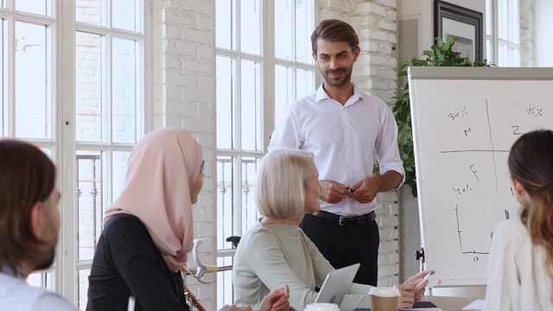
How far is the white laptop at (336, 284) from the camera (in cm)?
211.7
